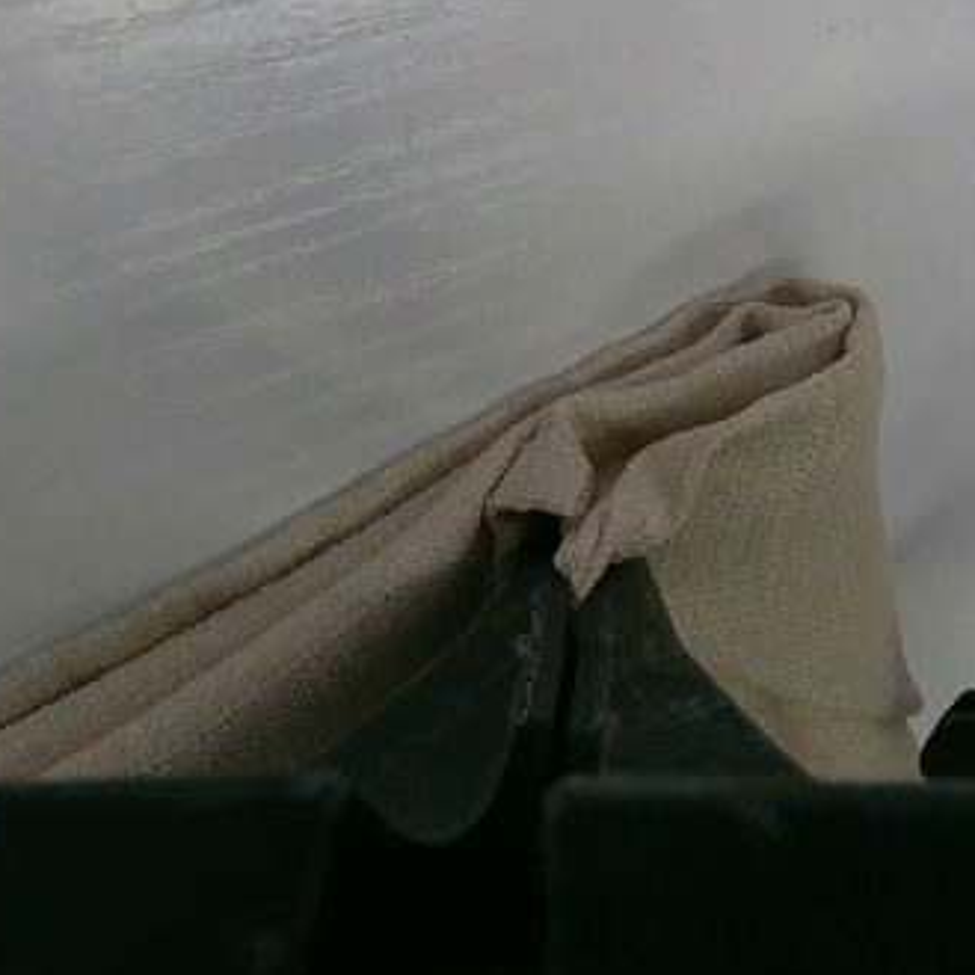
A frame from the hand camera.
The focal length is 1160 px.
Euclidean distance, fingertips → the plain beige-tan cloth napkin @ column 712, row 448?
about 2.3 centimeters
